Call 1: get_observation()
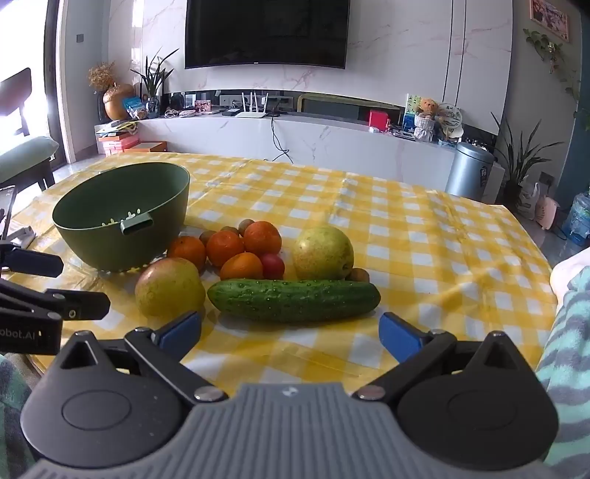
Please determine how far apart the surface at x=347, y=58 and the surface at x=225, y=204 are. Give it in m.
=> ~1.71 m
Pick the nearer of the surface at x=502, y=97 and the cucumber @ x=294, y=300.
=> Going with the cucumber @ x=294, y=300.
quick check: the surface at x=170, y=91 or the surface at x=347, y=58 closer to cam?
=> It's the surface at x=347, y=58.
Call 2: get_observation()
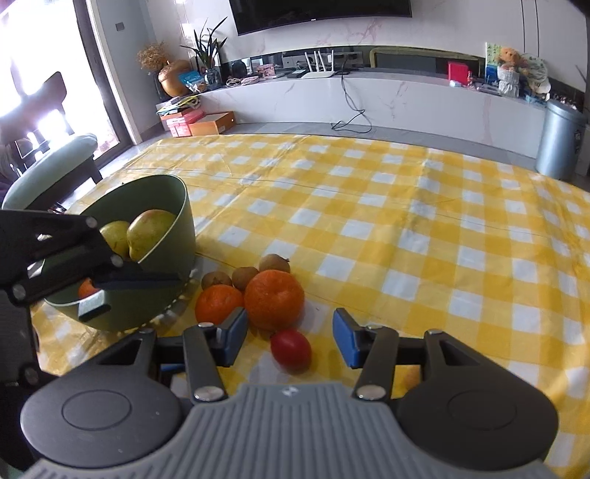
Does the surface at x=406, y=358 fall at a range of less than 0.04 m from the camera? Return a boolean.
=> False
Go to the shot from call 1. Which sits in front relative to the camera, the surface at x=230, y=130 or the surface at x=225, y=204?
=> The surface at x=225, y=204, I think.
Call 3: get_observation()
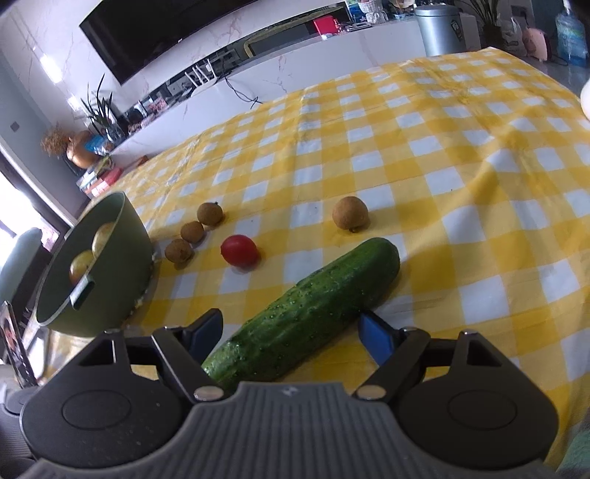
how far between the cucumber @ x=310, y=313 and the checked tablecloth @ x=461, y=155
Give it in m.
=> That's roughly 0.20 m.
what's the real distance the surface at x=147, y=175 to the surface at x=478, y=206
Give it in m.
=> That's roughly 0.60 m.
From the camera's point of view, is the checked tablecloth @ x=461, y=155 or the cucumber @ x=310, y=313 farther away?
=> I think the checked tablecloth.
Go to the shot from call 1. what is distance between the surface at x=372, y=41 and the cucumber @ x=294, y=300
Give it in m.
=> 1.94 m
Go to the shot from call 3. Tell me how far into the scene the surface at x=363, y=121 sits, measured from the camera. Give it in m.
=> It's roughly 0.31 m from the lens.
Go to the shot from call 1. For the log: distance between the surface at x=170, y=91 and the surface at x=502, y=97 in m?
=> It's about 2.66 m.
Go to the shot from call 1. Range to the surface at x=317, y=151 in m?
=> 1.74 m, roughly.
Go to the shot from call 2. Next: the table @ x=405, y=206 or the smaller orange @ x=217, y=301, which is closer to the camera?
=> The smaller orange is nearer the lens.
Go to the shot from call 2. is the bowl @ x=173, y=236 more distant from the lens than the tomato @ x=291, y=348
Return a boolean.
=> True
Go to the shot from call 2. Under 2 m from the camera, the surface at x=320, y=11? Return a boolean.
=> True
